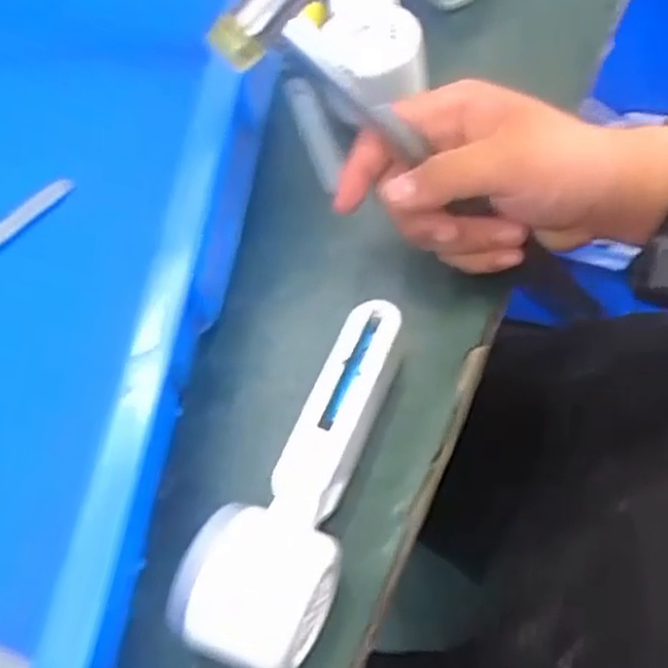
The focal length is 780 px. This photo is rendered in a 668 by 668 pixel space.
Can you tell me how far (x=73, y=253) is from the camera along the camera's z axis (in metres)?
0.46

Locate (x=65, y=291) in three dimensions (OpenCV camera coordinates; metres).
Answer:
(-0.155, -0.025, 0.458)

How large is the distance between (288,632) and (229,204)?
23.4 centimetres

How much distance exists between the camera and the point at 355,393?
36.2 cm

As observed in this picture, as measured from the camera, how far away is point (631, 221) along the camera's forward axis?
1.284 ft

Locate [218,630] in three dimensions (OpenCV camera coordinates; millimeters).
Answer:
(-46, 120, 326)

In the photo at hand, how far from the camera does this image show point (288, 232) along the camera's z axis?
45.0 cm

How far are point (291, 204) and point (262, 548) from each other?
0.20m

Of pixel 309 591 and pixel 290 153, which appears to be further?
pixel 290 153

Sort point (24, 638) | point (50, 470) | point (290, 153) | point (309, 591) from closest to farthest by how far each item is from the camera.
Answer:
point (309, 591) → point (24, 638) → point (50, 470) → point (290, 153)

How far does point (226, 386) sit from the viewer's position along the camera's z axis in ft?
1.38

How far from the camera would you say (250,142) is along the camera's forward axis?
1.501 feet

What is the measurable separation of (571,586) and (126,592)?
0.21 m

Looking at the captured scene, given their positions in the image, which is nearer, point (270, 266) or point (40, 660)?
point (40, 660)

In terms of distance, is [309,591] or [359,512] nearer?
[309,591]

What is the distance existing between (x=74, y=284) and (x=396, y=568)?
0.24 metres

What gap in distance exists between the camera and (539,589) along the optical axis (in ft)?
1.34

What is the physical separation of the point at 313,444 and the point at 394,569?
0.254ft

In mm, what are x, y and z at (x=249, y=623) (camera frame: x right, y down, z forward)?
(-34, 119, 330)

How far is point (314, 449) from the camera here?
35.3cm

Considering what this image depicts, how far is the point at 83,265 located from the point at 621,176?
302 mm

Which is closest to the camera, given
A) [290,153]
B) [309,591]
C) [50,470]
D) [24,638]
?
[309,591]

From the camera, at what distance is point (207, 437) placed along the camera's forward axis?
411 mm
